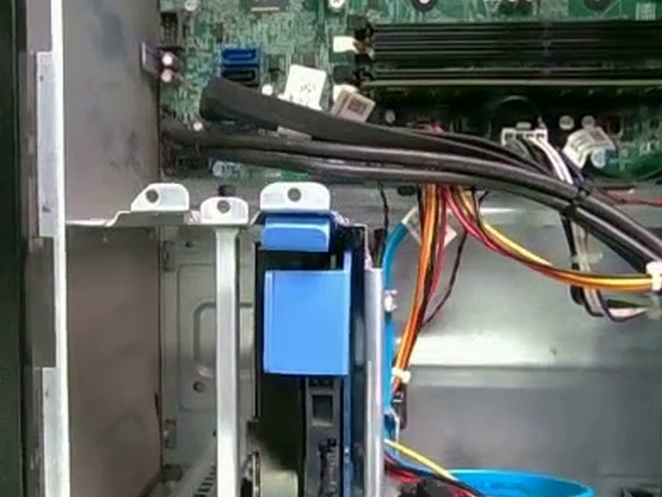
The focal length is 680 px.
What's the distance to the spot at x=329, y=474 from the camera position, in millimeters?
174 mm
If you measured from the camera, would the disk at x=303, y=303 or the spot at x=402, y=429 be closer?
the disk at x=303, y=303
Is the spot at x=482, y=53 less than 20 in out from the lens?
yes
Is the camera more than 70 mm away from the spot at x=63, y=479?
yes
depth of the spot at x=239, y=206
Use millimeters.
166 mm
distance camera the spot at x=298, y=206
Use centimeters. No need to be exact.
17 cm
